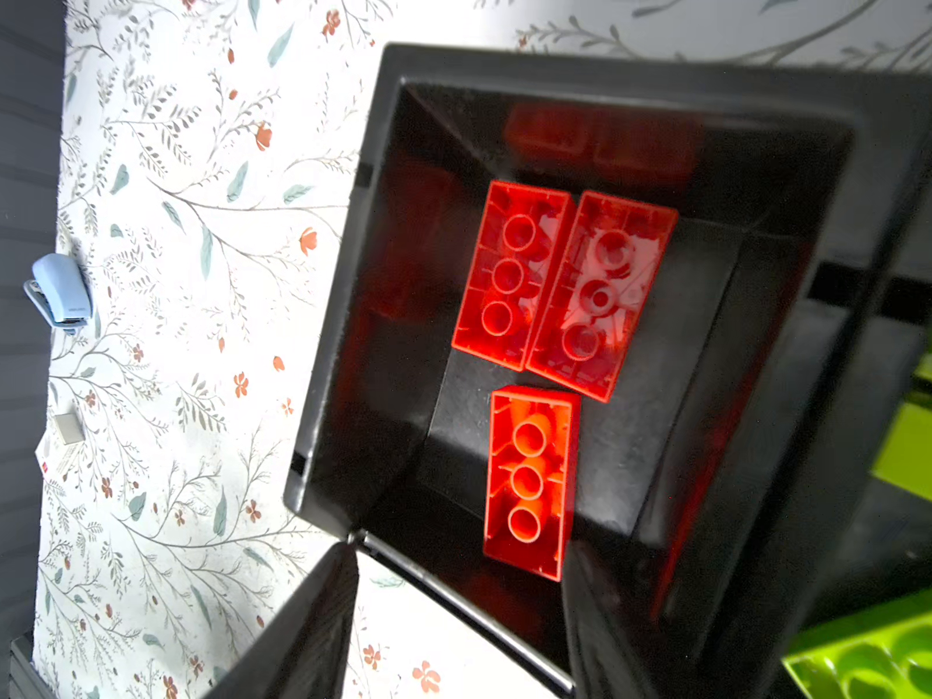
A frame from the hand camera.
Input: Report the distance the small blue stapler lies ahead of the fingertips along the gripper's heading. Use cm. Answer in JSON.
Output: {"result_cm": 24.0}
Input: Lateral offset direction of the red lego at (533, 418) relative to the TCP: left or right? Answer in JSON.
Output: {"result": "right"}
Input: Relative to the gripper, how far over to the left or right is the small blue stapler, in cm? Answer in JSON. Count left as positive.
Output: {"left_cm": 33.8}
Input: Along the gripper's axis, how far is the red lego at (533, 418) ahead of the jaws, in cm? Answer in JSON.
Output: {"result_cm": 5.7}
